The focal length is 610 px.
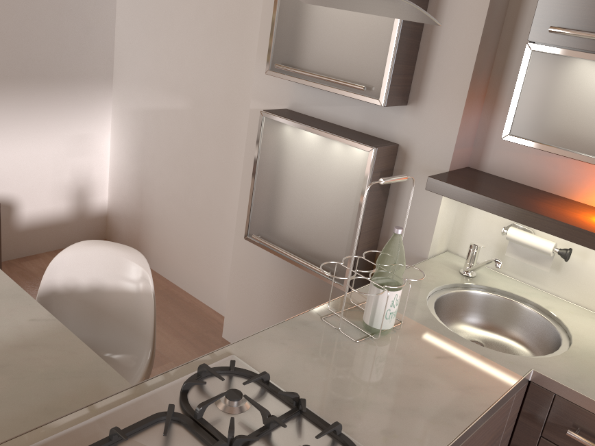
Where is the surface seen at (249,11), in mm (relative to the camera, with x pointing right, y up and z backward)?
(-235, 1030, -2930)

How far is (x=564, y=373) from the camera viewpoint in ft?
5.61

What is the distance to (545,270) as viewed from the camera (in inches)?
84.7

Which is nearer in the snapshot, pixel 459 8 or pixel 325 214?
pixel 459 8

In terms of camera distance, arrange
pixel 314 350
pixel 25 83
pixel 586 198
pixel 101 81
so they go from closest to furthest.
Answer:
1. pixel 314 350
2. pixel 586 198
3. pixel 25 83
4. pixel 101 81

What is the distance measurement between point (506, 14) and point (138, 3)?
87.4 inches

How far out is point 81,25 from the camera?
353cm

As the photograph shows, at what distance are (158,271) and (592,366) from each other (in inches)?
106

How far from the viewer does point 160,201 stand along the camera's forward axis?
370 cm

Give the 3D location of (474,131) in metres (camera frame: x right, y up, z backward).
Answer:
(0.66, 0.34, -2.26)

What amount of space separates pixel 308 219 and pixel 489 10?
1.03 m

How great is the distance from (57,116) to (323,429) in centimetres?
294

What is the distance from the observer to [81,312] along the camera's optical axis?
7.26 feet

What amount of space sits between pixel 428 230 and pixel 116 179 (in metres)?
2.39

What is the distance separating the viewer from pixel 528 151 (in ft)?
7.09

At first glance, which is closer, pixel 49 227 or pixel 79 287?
pixel 79 287

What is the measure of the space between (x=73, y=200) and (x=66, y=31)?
1.06 meters

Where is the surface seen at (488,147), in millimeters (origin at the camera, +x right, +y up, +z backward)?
(707, 280, -2256)

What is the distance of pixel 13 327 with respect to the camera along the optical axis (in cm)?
177

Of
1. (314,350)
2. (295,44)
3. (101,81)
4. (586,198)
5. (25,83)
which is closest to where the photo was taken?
(314,350)

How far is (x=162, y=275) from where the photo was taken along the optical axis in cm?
382

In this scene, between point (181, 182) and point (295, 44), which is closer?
point (295, 44)

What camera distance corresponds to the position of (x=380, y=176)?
2.31m
